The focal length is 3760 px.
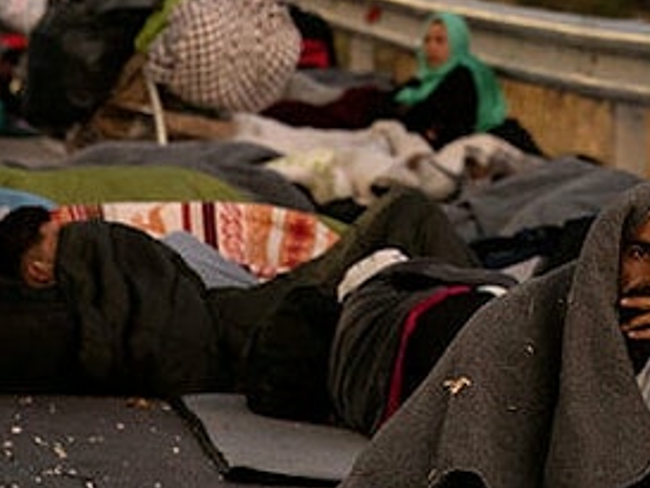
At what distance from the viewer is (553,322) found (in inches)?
281

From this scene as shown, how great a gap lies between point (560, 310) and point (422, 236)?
16.1 feet

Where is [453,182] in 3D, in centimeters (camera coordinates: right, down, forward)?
(54, -26, 1574)

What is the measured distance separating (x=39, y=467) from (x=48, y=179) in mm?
4533

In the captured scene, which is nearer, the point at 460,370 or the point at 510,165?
the point at 460,370

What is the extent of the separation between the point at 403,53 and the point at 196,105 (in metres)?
6.12

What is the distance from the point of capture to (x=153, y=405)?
11.4m

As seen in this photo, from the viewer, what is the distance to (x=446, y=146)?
668 inches

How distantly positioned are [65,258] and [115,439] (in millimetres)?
1033

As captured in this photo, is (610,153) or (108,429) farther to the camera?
(610,153)

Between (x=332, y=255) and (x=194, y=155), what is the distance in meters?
3.92

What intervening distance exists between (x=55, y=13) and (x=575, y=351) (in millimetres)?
13692

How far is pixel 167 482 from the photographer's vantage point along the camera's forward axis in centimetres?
997

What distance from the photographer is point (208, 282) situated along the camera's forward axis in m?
12.4

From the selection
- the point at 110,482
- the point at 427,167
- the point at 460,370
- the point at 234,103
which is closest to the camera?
the point at 460,370

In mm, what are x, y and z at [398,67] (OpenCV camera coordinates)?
(512, -1222, 26088)

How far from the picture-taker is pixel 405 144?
16773 millimetres

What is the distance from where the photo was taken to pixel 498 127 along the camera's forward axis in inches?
690

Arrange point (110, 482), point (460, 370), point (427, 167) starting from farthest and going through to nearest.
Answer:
point (427, 167), point (110, 482), point (460, 370)

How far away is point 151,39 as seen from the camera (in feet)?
64.5

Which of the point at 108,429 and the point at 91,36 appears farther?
the point at 91,36

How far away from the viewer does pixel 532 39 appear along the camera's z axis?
18958 millimetres

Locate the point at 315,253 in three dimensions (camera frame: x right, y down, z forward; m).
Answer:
(-0.03, 0.03, 13.40)
